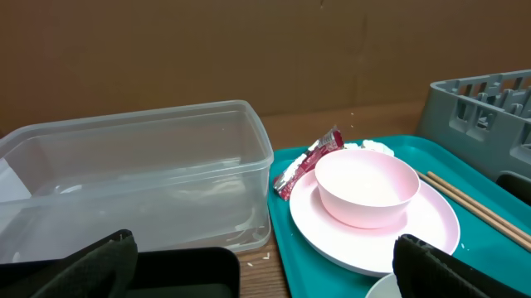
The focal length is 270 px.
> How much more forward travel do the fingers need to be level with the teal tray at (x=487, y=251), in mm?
136 mm.
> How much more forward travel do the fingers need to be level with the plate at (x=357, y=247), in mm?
139 mm.
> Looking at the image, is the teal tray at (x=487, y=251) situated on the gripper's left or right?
The answer is right.
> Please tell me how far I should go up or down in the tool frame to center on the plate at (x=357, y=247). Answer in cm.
The TCP, moving up or down in the tool frame to center on the plate at (x=357, y=247), needs to go 14.7 cm down.
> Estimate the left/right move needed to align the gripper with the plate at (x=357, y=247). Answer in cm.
Looks like 9.7 cm to the right.
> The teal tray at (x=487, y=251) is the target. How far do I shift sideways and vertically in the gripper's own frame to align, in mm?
Shift 234 mm to the right and 148 mm down.
